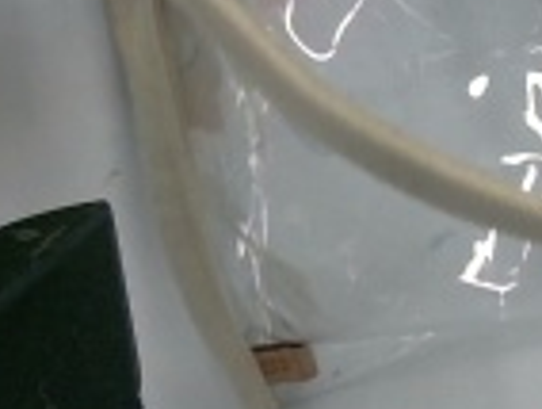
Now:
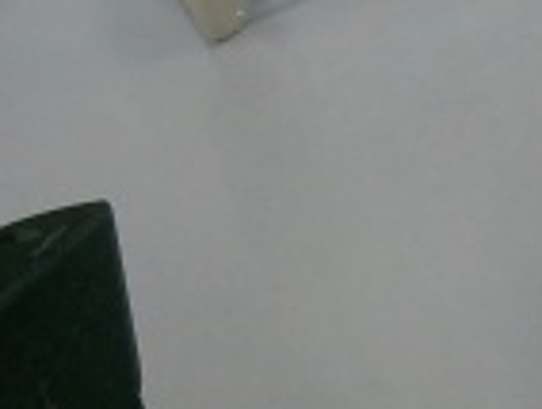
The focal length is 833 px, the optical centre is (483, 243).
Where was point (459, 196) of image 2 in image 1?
out of view
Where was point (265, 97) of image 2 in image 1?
out of view
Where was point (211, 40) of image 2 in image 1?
out of view
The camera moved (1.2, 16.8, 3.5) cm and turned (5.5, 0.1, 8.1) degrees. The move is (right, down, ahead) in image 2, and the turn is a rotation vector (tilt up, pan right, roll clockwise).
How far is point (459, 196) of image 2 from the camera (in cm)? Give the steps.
In image 1: out of view, so can't triangulate
Depth by eye ≈ 22.7 cm
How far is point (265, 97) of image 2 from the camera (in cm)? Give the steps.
In image 1: out of view, so can't triangulate
Depth by eye ≈ 24.8 cm
